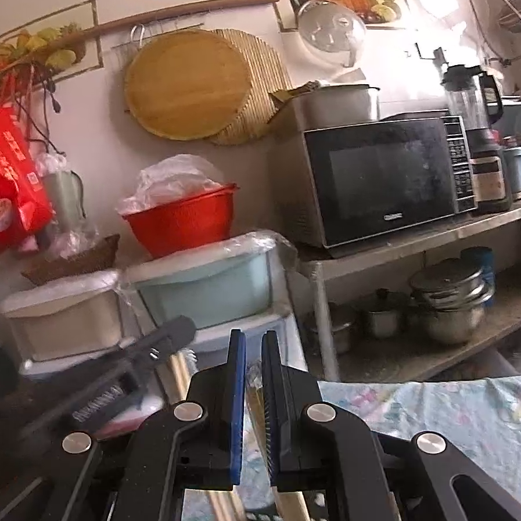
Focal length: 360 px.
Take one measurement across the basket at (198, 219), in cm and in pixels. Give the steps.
Actual size ≈ 23.5 cm
Opposite edges: (137, 238), (232, 210)
Size in the image = √((232 − 137)² + (238 − 210)²) = 99 px
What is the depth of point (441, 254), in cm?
120.4
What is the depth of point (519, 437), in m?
0.353
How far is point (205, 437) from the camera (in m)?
0.073
